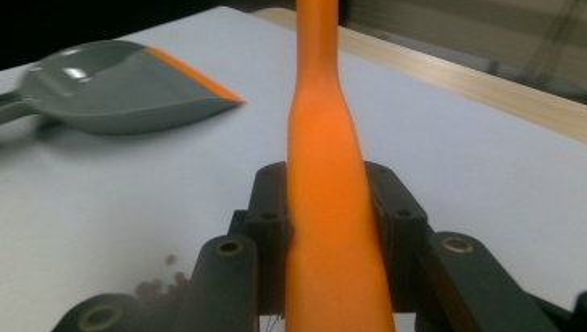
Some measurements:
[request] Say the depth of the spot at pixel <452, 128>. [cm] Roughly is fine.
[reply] 28 cm
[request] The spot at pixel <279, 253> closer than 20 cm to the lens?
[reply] yes
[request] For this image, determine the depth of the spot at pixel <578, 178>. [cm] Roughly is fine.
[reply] 23 cm
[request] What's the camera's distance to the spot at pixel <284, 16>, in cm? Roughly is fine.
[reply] 54 cm
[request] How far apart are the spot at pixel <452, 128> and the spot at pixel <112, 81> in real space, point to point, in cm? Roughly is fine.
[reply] 33 cm
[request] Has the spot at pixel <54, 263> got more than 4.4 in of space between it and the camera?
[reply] yes
